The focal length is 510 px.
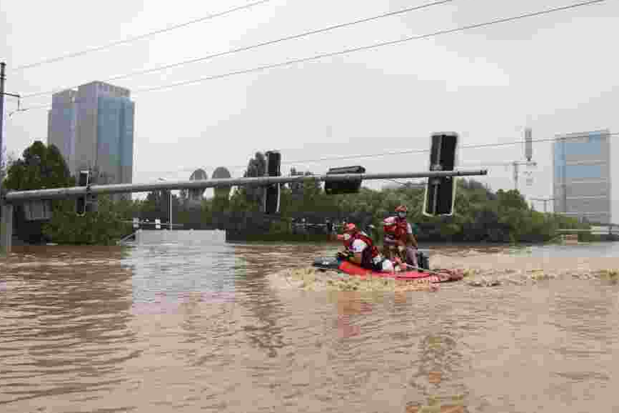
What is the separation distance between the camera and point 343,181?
1637 centimetres

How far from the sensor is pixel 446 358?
5.49 meters

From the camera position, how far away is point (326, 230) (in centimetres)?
1549

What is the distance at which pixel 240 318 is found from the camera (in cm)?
818

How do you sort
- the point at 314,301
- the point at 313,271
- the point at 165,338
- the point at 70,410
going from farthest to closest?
the point at 313,271 > the point at 314,301 > the point at 165,338 > the point at 70,410

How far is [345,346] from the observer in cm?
613

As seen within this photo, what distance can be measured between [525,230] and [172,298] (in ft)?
237

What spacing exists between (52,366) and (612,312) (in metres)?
8.66

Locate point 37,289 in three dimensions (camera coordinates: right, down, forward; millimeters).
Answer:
(-6427, 1955, 12312)

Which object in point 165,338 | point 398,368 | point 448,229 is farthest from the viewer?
point 448,229

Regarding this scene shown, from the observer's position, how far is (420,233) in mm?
69791

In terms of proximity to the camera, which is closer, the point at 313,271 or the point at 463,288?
the point at 463,288

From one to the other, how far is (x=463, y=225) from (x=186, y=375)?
6954 centimetres

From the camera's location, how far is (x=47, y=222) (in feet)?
148

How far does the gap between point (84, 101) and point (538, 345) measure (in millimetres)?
46355

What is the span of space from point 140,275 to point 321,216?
57.0 m

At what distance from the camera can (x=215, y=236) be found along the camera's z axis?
66.1m

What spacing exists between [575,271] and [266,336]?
15.7 m

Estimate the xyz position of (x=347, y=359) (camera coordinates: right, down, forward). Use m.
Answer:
(0.41, 1.66, 5.52)

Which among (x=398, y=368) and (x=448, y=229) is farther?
(x=448, y=229)

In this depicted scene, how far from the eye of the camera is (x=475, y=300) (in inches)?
410

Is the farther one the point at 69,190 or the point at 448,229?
the point at 448,229

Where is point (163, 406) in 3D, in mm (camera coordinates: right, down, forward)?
(-1128, 1548, 3987)
